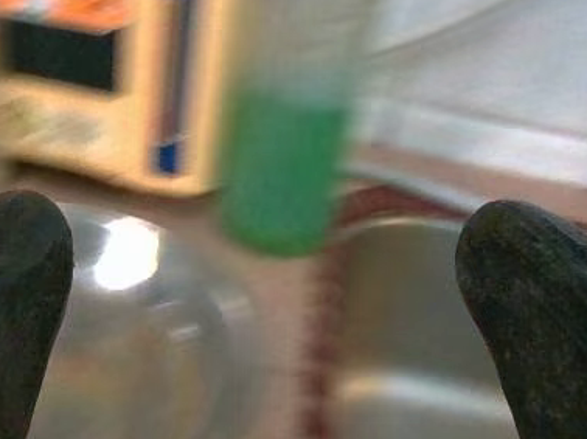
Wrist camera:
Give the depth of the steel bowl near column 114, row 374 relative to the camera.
approximately 22.5 cm
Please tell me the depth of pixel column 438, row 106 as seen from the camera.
approximately 46.3 cm
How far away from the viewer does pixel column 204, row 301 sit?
approximately 24.0 cm
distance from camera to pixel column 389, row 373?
approximately 45.2 cm
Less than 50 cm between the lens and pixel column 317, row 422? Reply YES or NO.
YES
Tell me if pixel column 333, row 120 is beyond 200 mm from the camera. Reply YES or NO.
YES
